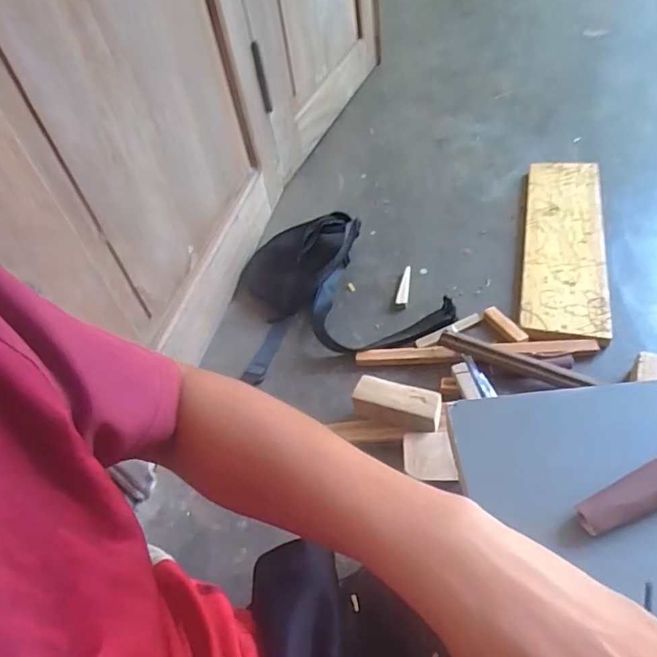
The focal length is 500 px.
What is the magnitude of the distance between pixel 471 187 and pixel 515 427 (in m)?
0.666

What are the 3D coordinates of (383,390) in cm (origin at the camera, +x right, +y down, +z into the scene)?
(6.6, 7.4, 61.1)

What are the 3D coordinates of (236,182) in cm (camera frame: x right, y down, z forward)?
(-15.6, -24.9, 84.7)

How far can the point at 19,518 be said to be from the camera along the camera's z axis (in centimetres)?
22.8

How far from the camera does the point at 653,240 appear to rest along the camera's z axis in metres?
0.804

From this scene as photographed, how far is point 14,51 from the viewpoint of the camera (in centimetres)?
42.5

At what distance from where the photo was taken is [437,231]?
2.859 feet

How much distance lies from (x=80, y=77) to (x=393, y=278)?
0.504 metres

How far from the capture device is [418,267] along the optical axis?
0.812 metres

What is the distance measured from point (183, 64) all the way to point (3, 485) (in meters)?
0.630

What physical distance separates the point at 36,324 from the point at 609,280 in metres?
0.741

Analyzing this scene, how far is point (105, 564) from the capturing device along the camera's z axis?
0.919 feet

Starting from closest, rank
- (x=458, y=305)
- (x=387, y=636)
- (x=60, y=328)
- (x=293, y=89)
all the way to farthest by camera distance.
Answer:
1. (x=60, y=328)
2. (x=387, y=636)
3. (x=458, y=305)
4. (x=293, y=89)

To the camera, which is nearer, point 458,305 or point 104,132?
point 104,132

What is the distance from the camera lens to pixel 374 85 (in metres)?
1.316

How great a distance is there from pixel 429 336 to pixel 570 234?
30.5 centimetres

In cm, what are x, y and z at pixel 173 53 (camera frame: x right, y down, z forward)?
(-20.6, -36.5, 65.5)

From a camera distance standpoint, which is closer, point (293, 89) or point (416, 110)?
point (293, 89)

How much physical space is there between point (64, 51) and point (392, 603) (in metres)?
0.564

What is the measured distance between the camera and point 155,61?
0.621 m

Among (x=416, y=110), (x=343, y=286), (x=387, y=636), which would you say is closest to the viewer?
(x=387, y=636)

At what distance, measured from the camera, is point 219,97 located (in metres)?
0.804

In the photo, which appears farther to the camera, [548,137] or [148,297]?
[548,137]
